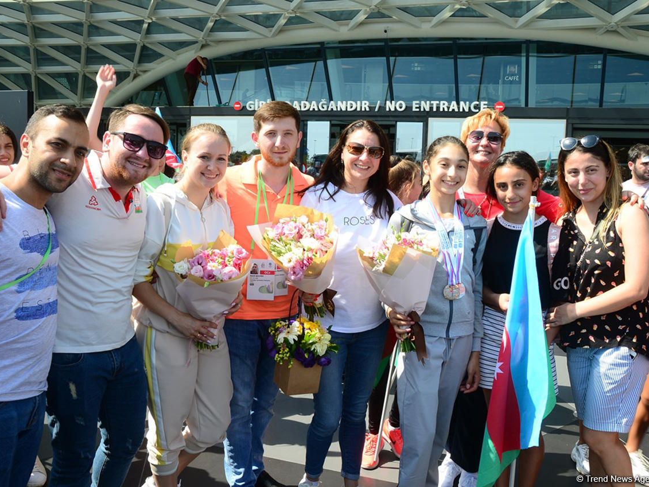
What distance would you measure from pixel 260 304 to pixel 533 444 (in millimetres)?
1842

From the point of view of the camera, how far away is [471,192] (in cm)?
410

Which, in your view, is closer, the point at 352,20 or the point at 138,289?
the point at 138,289

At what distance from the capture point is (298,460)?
412 cm

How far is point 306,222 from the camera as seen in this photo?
10.1ft

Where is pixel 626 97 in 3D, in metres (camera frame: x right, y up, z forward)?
(8.90, 4.28, 14.93)

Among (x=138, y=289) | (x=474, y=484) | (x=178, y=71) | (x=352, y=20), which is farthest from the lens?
(x=178, y=71)

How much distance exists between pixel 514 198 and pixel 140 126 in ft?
7.68

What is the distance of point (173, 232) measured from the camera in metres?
3.01

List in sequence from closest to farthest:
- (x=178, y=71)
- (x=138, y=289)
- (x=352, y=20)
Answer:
(x=138, y=289)
(x=352, y=20)
(x=178, y=71)

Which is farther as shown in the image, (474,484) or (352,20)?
(352,20)

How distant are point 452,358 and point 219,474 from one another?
79.3 inches

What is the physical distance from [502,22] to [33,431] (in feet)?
52.9

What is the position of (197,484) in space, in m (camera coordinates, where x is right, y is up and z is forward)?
(-0.92, -1.76, 3.68)

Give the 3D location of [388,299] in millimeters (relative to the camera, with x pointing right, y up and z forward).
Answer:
(386, -336, 3041)

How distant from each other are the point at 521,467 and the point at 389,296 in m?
1.52

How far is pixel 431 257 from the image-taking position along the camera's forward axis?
2.95 metres

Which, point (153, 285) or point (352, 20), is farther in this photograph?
point (352, 20)

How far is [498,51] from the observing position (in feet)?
52.7

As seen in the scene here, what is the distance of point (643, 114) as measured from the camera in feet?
45.4

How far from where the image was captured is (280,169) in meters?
3.47

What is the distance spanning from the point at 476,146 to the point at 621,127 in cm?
1259

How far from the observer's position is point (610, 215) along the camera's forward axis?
10.1ft
